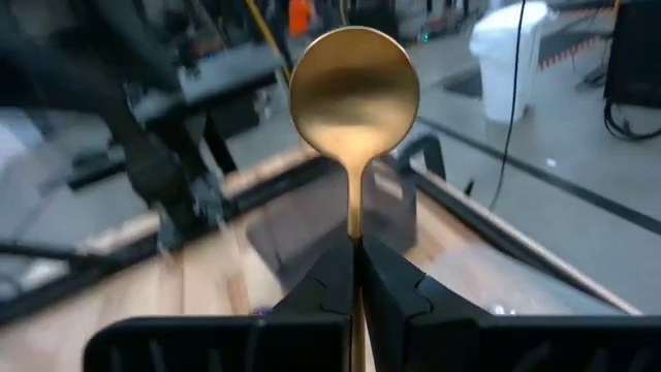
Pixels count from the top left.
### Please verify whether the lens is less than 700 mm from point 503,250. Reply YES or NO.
YES

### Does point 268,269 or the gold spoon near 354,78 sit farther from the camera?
point 268,269

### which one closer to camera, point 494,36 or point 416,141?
point 416,141

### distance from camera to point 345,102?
approximately 104 mm

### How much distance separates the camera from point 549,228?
approximately 1411 mm

